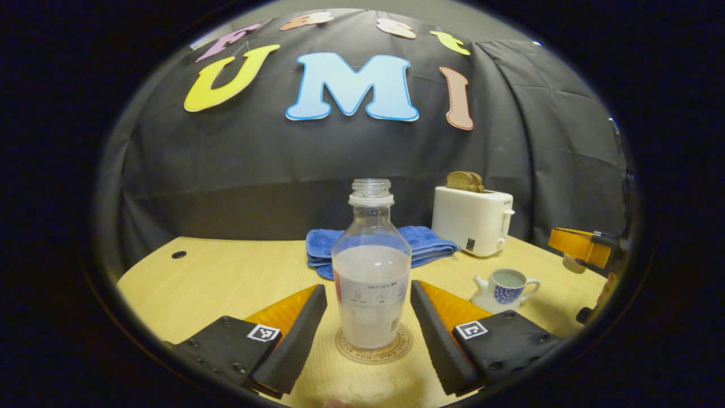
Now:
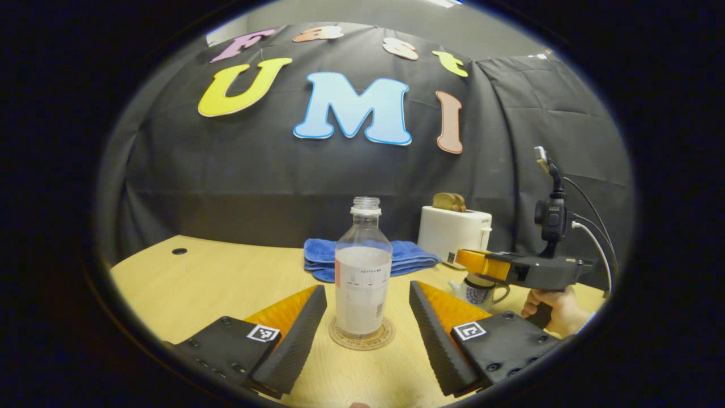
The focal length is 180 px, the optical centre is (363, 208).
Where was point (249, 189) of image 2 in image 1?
[244, 181]
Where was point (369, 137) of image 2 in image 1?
[371, 114]
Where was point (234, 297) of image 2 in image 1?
[230, 303]
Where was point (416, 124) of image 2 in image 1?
[422, 99]
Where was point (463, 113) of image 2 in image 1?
[470, 89]
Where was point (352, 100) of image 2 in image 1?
[348, 77]
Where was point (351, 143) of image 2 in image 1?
[351, 122]
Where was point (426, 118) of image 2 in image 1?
[432, 93]
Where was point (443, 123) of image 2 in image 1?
[451, 99]
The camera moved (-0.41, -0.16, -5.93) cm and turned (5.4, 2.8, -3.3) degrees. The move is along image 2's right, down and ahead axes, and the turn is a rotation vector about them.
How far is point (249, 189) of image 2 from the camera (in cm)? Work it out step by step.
In image 1: (244, 181)
Lens distortion: too large to triangulate
Estimated depth ≈ 50.4 cm
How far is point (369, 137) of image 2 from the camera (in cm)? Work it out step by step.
In image 1: (371, 114)
Lens distortion: too large to triangulate
Estimated depth ≈ 56.3 cm
